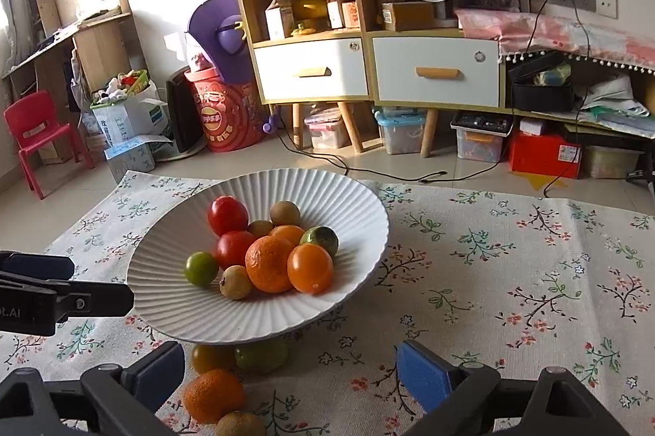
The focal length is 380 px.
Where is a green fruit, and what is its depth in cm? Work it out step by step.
Position in the image: (200, 266)
Opposite edges: (197, 285), (205, 252)
Size in the image = √((205 − 197)² + (285 − 252)²) = 34 px
Physical size ≈ 2.7 cm
Depth = focal length × physical size / size in the image = 380 × 2.7 / 34 = 30.2 cm
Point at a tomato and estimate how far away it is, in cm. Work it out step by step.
Position in the image: (226, 212)
Opposite edges: (208, 219), (246, 210)
Size in the image = √((246 − 208)² + (219 − 210)²) = 39 px
Physical size ≈ 3.4 cm
Depth = focal length × physical size / size in the image = 380 × 3.4 / 39 = 33.1 cm
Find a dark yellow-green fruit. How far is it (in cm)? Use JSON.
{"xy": [237, 430], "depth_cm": 18.9}
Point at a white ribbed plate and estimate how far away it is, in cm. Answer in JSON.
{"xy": [186, 312], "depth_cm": 26.4}
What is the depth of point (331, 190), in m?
0.34
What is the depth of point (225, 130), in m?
1.39
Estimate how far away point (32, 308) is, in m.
0.14
